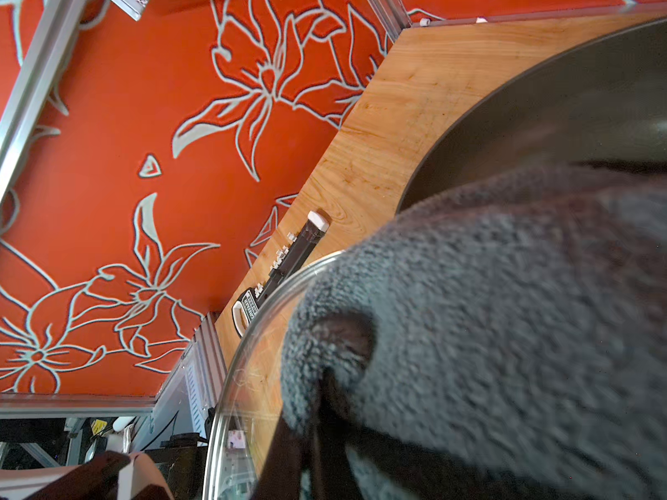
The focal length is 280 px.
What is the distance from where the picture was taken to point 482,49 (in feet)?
1.38

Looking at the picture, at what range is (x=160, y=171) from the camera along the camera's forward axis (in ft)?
1.58

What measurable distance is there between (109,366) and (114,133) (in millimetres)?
493

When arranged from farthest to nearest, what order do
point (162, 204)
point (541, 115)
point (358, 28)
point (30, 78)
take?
point (358, 28) → point (162, 204) → point (30, 78) → point (541, 115)

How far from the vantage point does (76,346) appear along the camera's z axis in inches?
21.44

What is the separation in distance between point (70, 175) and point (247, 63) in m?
0.34

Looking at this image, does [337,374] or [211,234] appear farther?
[211,234]

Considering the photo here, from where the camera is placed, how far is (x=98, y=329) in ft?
1.82

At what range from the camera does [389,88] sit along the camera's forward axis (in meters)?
0.52

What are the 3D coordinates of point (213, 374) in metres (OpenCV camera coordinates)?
(-0.255, 0.244, 0.572)

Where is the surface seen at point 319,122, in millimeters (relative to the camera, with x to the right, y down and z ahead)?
(-34, -258, 601)

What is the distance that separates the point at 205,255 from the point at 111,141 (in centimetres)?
26.6

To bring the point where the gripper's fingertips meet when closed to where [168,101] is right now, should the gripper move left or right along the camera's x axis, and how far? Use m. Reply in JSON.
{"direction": "left", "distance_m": 0.269}

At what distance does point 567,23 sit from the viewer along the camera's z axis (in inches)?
14.06

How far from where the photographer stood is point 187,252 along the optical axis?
22.80 inches

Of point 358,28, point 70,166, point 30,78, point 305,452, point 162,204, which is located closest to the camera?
point 305,452

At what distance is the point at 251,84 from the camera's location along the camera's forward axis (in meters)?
0.50

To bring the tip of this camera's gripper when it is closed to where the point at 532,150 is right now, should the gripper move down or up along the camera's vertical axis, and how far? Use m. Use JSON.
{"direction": "up", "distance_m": 0.140}

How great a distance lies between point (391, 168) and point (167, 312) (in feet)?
1.87

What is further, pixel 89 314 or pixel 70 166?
pixel 89 314

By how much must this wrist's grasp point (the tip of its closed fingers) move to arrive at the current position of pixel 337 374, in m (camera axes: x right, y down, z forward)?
(0.010, -0.017, -0.017)

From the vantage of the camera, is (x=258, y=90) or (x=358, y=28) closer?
(x=258, y=90)

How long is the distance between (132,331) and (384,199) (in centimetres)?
60.8

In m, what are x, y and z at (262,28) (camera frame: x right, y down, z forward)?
(-0.125, -0.357, 0.466)

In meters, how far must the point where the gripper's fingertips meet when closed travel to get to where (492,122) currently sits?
0.31

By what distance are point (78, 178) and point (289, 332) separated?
1.780 ft

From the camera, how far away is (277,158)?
587 mm
